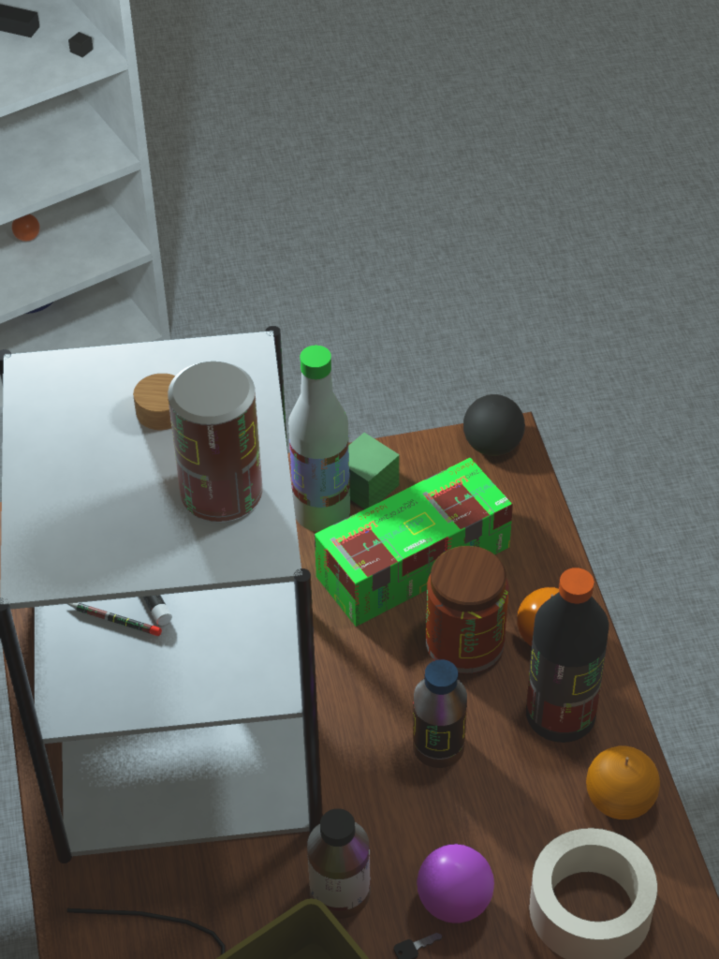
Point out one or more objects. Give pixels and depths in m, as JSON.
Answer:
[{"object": "jar", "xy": [467, 609], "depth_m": 1.782}]

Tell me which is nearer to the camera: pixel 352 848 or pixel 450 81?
pixel 352 848

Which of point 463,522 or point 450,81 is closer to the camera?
point 463,522

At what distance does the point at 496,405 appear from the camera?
2009 millimetres

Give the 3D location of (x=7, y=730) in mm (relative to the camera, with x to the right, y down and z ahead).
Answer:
(-476, 339, 2555)

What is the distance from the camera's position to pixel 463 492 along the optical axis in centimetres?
192.5

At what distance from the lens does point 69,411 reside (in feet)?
5.180

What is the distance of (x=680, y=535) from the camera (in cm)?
276.6

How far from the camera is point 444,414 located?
293.0 cm

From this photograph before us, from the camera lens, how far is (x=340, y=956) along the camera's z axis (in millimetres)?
1633

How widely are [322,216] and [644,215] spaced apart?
55.1 cm

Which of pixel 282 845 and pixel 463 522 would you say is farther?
pixel 463 522

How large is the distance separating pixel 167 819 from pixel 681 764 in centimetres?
97.2

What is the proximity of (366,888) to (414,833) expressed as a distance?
90mm

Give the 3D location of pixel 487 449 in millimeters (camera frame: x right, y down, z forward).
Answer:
(136, -32, 2017)

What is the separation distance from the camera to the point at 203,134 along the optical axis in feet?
11.122

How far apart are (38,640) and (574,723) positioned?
509 mm

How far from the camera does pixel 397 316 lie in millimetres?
3076
